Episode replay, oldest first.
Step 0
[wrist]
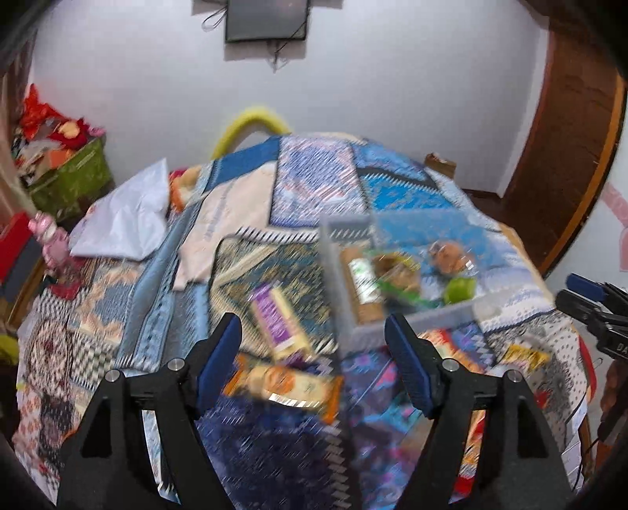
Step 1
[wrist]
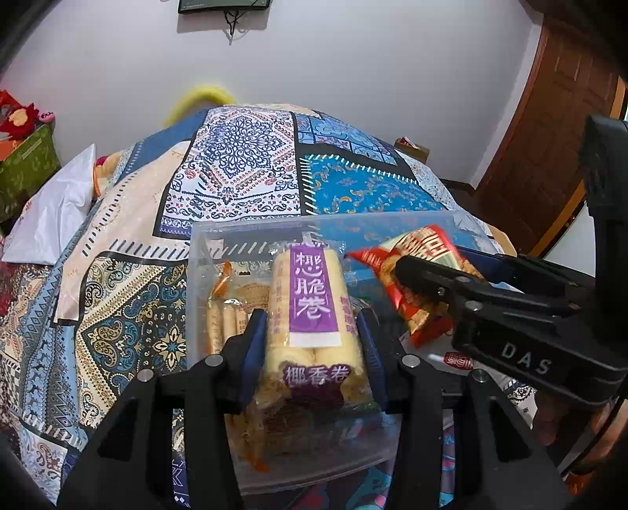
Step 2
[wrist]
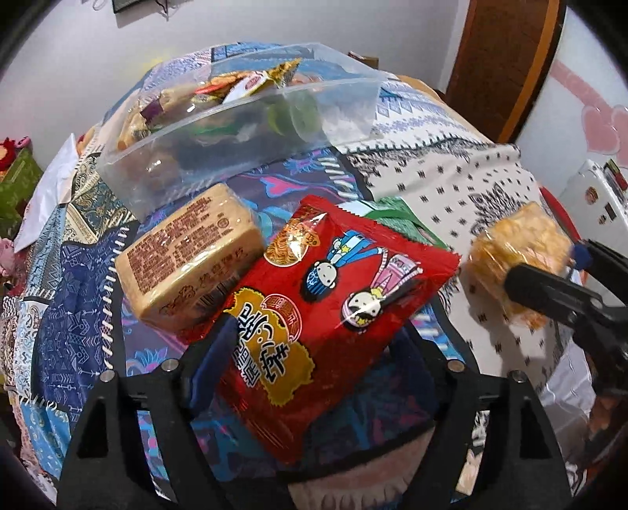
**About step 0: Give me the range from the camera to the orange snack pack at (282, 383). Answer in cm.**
19.6 cm

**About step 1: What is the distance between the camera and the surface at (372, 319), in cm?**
10.4 cm

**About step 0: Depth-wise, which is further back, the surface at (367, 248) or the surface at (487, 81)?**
the surface at (487, 81)

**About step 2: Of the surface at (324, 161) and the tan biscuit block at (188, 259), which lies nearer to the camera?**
the tan biscuit block at (188, 259)

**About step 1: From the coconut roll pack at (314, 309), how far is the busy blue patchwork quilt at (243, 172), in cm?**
25.0 cm

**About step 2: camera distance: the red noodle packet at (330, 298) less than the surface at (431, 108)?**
yes

